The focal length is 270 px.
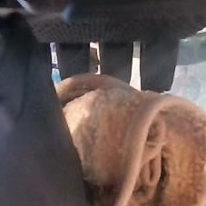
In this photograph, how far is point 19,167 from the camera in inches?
2.73

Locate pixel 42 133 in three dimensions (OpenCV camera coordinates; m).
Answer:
(-0.016, 0.008, 0.071)

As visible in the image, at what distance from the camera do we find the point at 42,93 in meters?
0.069

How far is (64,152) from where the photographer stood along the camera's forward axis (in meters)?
0.079

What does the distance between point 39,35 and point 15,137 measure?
0.026 m

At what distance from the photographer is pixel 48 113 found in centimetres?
7.2

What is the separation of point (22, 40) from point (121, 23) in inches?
0.91

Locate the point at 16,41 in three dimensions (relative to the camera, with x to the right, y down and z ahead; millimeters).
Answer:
(-19, -13, 60)

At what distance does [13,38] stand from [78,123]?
44mm

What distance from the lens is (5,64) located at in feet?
0.191

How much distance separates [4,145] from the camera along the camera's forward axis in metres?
0.064

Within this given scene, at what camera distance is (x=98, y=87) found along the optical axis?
0.115 m

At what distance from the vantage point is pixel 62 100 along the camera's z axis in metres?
0.106
